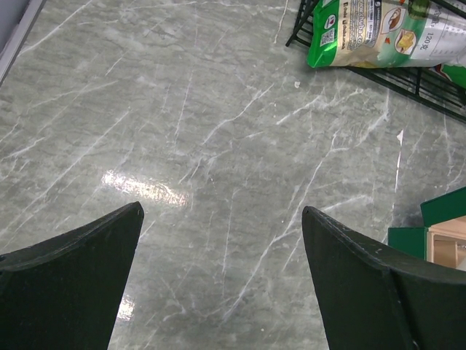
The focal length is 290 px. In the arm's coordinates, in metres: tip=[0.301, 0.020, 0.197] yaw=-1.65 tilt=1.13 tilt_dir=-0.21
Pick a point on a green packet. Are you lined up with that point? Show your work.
Green packet: pixel (358, 33)
Where the gripper would land if it went straight down: (185, 228)
Offset right in the picture ≈ 0.180 m
Offset up in the picture ≈ 0.223 m
Picture right, in the arm's axes = (cos(yaw), sin(yaw)) = (cos(-1.65), sin(-1.65)) = (-0.079, -0.997)
Picture up, in the arm's axes = (-sin(yaw), cos(yaw)) = (0.997, -0.079)
Move = offset right × picture right + offset up × picture up = 0.180 × (-0.079, -0.997) + 0.223 × (0.997, -0.079) = (0.208, -0.197) m
Goal = tip + move = (0.301, 0.020) + (0.208, -0.197) = (0.509, -0.177) m
Length of the move = √(0.208² + (-0.197)²) = 0.286 m
Lined up (within 0.02 m)? 0.286 ≥ 0.02, so no
